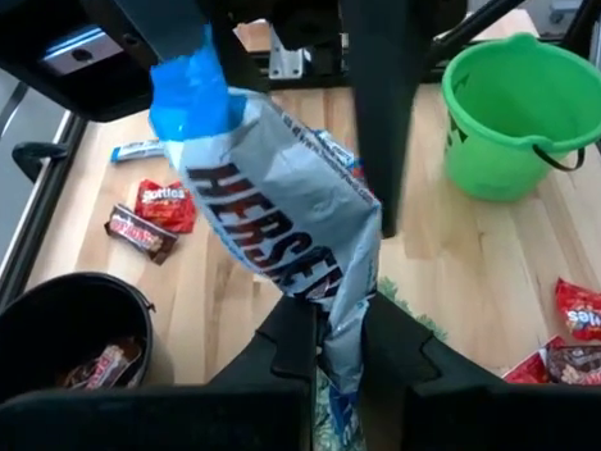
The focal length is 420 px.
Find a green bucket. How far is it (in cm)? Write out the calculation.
Position in the image: (527, 94)
Endpoints: (527, 35), (532, 188)
Size in pixels = sqrt((532 - 527)**2 + (188 - 35)**2) = 153 px
Physical size ~ 17.2 cm
Distance = focal length * physical size / size in pixels = 420 * 17.2 / 153 = 47.2 cm
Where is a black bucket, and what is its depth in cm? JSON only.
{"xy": [85, 309], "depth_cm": 39.1}
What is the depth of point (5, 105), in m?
1.941
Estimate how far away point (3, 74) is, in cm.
206.4
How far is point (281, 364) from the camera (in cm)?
6.4
